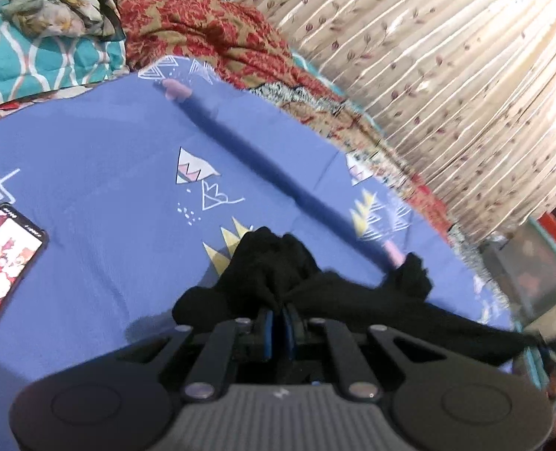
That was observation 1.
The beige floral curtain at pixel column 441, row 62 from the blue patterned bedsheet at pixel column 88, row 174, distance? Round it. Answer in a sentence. A string stretched from the beige floral curtain at pixel column 441, row 62 to the blue patterned bedsheet at pixel column 88, row 174 would measure 130 cm.
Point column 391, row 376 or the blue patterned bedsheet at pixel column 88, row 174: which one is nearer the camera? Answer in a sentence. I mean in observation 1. For point column 391, row 376 versus the blue patterned bedsheet at pixel column 88, row 174, closer to the camera is point column 391, row 376.
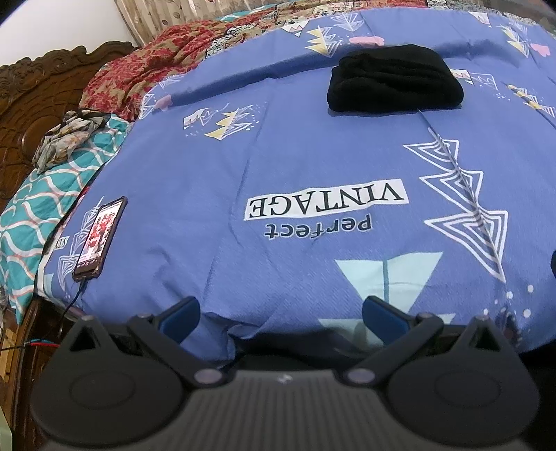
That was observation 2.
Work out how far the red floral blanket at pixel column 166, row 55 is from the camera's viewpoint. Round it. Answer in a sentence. The red floral blanket at pixel column 166, row 55 is at a depth of 68 cm.
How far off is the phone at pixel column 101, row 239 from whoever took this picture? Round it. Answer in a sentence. In this image, the depth of the phone at pixel column 101, row 239 is roughly 33 cm.
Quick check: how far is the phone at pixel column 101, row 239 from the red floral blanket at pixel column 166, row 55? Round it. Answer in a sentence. A straight line from the phone at pixel column 101, row 239 to the red floral blanket at pixel column 166, row 55 would be 75 cm long.
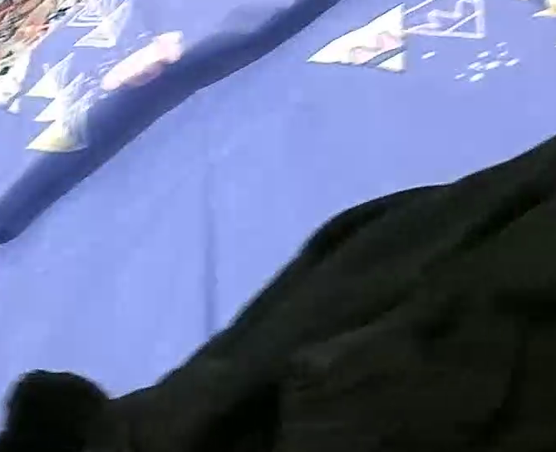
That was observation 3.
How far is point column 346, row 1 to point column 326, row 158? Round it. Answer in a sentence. The direct distance between point column 346, row 1 and point column 326, row 158 works out to 22 cm.
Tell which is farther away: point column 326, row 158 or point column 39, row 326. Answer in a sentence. Of point column 326, row 158 and point column 39, row 326, the one sitting further away is point column 39, row 326.
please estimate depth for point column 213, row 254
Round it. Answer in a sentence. Along the camera's viewing axis, point column 213, row 254 is 37 cm out.
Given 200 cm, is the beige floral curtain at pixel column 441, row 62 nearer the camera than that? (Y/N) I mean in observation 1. Y
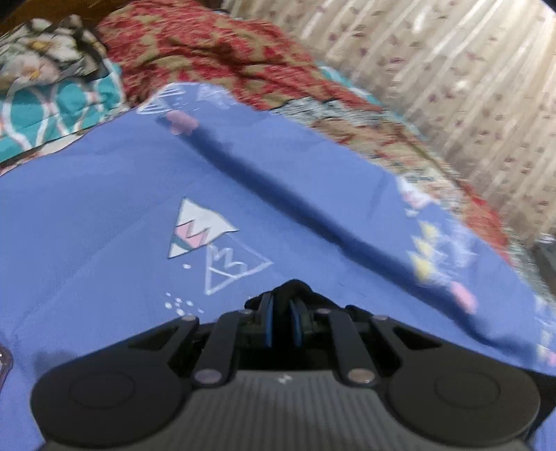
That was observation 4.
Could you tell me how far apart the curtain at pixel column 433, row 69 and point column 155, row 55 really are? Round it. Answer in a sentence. The distance of the curtain at pixel column 433, row 69 from point column 155, row 55 is about 96 cm.
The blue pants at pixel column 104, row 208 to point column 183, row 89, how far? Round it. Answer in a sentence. The 3D distance between the blue pants at pixel column 104, row 208 and point column 183, row 89 comes to 31 cm.
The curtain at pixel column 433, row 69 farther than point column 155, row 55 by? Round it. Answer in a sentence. The curtain at pixel column 433, row 69 is more remote from the camera than point column 155, row 55 by 34 cm.
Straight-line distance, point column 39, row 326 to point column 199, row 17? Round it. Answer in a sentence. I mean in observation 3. The distance separating point column 39, row 326 and point column 199, row 17 is roughly 32 cm.
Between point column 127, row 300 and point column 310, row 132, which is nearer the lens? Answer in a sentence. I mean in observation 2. Of point column 310, row 132 and point column 127, row 300, the camera is closer to point column 127, row 300.
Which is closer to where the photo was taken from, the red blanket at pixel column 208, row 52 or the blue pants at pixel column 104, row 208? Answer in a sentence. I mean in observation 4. Comparing the red blanket at pixel column 208, row 52 and the blue pants at pixel column 104, row 208, the smaller distance from the camera belongs to the blue pants.
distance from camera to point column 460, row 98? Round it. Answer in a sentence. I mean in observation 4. Point column 460, row 98 lies at roughly 75 cm from the camera.
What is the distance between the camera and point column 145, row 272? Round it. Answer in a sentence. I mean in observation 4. Point column 145, row 272 lies at roughly 22 cm from the camera.
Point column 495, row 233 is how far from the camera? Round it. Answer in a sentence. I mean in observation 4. In camera coordinates, point column 495, row 233 has a depth of 57 cm.
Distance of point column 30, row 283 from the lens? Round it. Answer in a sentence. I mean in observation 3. The camera sees point column 30, row 283 at a depth of 49 cm.
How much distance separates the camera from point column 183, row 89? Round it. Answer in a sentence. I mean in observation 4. From where the picture was taken, point column 183, row 89 is about 41 cm away.
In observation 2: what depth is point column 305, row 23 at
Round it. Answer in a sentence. Looking through the camera, point column 305, row 23 is about 51 cm away.
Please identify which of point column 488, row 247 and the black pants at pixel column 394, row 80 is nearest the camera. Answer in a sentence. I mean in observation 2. Of point column 488, row 247 and the black pants at pixel column 394, row 80, the lower depth value goes to point column 488, row 247.
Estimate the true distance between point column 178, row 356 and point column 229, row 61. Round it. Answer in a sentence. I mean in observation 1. Point column 178, row 356 and point column 229, row 61 are 76 cm apart.
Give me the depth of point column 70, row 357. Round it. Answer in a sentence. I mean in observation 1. Relative to the camera, point column 70, row 357 sits at a depth of 15 cm.
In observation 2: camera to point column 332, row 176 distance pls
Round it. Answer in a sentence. The depth at point column 332, row 176 is 26 cm.
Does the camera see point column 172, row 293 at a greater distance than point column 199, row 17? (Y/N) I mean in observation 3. N
